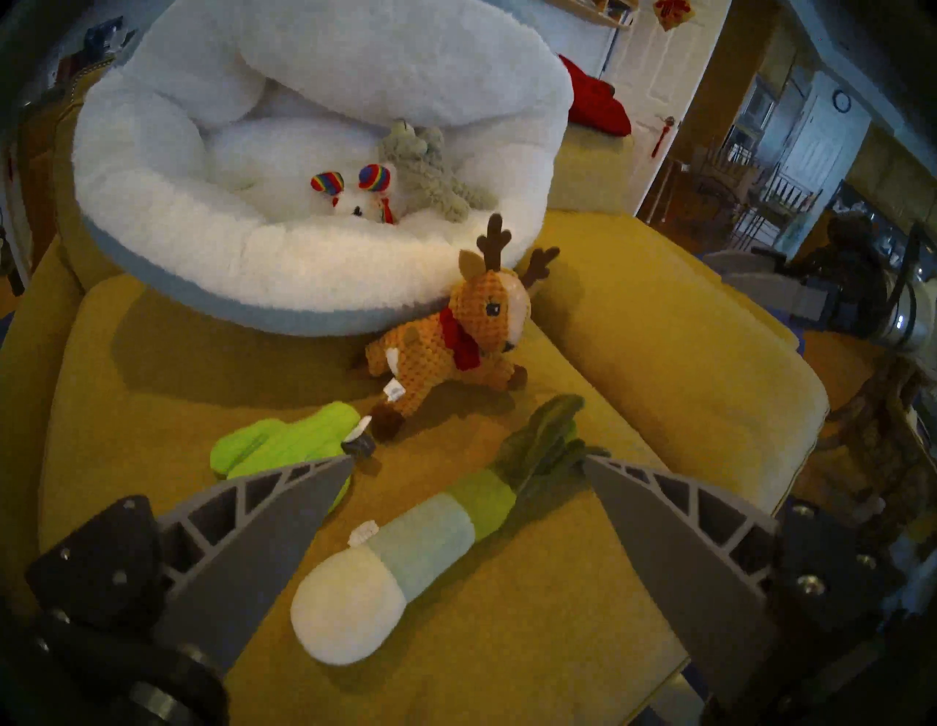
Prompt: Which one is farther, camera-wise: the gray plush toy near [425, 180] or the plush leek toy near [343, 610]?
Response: The more distant is the gray plush toy.

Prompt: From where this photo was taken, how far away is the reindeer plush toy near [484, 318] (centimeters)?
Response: Depth: 28.2 cm.

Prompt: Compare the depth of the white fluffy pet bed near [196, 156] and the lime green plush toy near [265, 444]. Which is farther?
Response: The white fluffy pet bed is the farther one.

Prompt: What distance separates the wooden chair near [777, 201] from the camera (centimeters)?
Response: The depth is 240.4 cm.

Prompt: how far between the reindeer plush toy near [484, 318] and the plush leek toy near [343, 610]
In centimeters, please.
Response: Looks like 21.3 cm.

